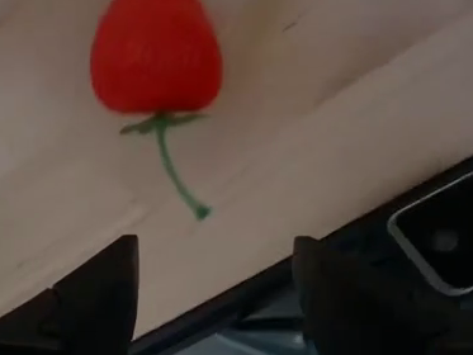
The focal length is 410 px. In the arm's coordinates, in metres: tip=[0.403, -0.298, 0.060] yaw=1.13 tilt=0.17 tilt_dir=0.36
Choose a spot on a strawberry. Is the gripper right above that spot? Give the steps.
Strawberry: at (154, 61)
Spot straight below the gripper: (186, 167)
Offset right in the image: about -0.013 m
Offset up in the image: about 0.046 m
Image right, in the arm's axes = (cos(yaw), sin(yaw)) = (cos(1.13), sin(1.13)) = (0.427, 0.904)
Image up, in the arm's axes = (-sin(yaw), cos(yaw)) = (-0.904, 0.427)
Move = offset right * image right + offset up * image up = -0.013 * (0.427, 0.904) + 0.046 * (-0.904, 0.427) = (-0.047, 0.008) m
Goal = tip + move = (0.403, -0.298) + (-0.047, 0.008) = (0.356, -0.290) m
Length of the move = sqrt((-0.047)^2 + 0.008^2) = 0.048 m
Lined up (within 0.02 m)? 0.048 >= 0.02, so no
